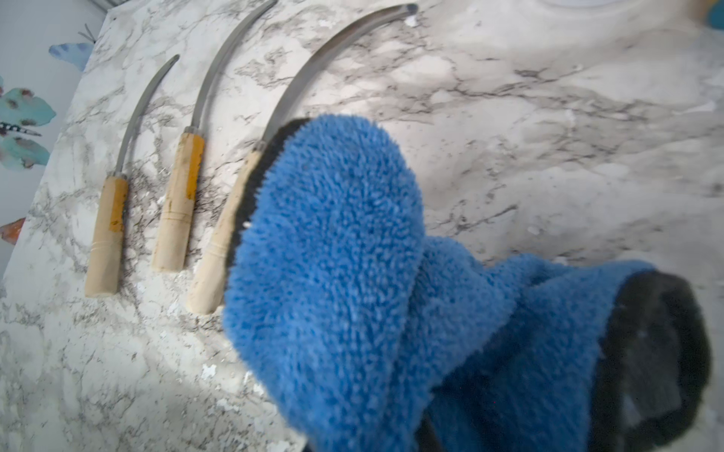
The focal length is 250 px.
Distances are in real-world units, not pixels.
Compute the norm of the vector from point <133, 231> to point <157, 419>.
18.3 cm

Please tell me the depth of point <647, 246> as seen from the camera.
12.0 cm

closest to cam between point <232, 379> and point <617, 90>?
Point <617, 90>

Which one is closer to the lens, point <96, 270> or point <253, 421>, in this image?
Point <253, 421>

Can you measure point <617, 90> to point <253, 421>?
29.6 cm

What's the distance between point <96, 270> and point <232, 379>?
19.1 cm

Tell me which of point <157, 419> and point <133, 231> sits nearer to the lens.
Point <157, 419>

